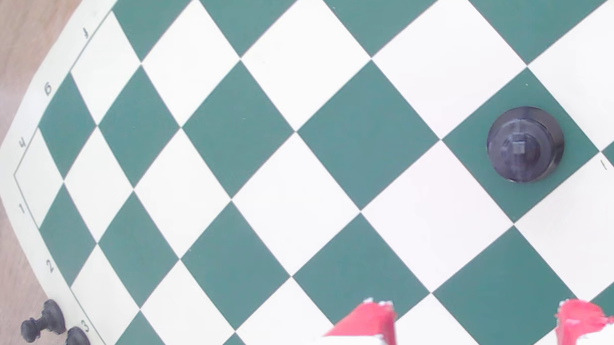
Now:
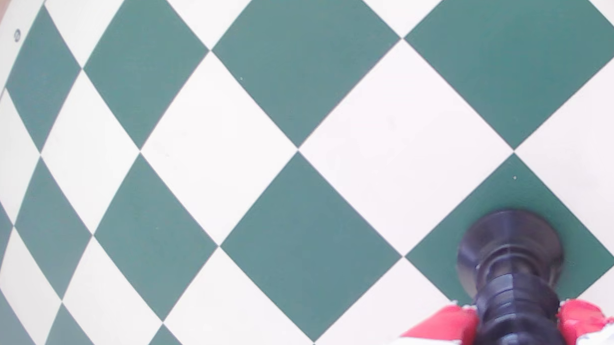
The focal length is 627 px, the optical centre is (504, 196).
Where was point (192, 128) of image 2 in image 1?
[289, 42]
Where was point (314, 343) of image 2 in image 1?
[360, 211]
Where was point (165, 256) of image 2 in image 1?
[247, 141]
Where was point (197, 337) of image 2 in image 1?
[261, 210]
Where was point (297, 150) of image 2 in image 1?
[370, 59]
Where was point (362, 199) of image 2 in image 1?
[415, 96]
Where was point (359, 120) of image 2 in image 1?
[419, 40]
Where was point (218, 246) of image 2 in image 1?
[295, 132]
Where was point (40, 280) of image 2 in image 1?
[115, 171]
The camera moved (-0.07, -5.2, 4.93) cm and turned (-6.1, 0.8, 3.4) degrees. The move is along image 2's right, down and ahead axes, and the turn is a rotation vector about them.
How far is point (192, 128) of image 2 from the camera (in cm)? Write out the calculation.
Same point in image 1: (289, 42)
Lens distortion: too large to triangulate
Depth by eye ≈ 14.1 cm
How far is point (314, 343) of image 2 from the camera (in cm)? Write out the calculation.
Same point in image 1: (360, 211)
Lens distortion: too large to triangulate
Depth by eye ≈ 15.2 cm
